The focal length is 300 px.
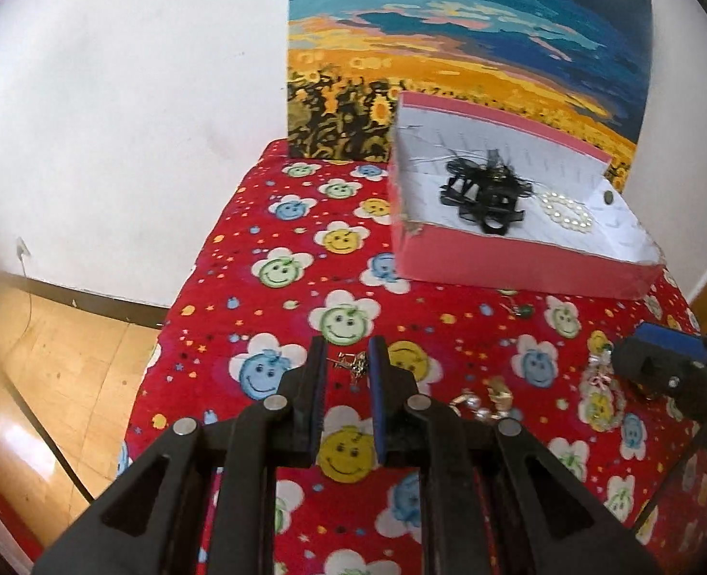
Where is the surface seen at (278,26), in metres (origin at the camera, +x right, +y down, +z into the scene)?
(-0.086, -0.305, 0.235)

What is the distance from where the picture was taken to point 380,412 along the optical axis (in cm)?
7.8

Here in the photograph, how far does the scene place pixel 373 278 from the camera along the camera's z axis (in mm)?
194

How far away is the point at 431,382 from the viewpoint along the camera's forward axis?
5.86 inches

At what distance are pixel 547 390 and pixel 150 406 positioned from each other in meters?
0.23

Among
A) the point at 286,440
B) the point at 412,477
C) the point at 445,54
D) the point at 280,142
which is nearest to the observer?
the point at 286,440

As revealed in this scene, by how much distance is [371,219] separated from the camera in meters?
0.24

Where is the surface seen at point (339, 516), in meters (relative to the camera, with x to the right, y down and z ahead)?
(-0.005, 0.102, 0.102)

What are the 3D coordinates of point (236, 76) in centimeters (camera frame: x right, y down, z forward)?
(-14.8, -26.7, 28.2)

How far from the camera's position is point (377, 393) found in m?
0.09

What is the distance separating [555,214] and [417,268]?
0.20 metres

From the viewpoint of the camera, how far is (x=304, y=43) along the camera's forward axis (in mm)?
222

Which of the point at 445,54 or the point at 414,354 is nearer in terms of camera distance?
the point at 414,354

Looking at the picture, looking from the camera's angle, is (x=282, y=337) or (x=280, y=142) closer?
(x=282, y=337)

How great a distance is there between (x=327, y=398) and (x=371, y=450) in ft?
0.11

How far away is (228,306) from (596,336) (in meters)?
0.27

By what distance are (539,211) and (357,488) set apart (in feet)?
1.00

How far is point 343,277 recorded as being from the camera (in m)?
0.19

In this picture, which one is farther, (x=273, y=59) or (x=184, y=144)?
(x=184, y=144)

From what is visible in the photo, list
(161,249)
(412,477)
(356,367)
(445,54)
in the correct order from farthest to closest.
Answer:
1. (161,249)
2. (445,54)
3. (356,367)
4. (412,477)

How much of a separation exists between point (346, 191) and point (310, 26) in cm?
18.6

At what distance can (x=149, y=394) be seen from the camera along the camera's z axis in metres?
0.13

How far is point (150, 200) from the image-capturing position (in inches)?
16.58
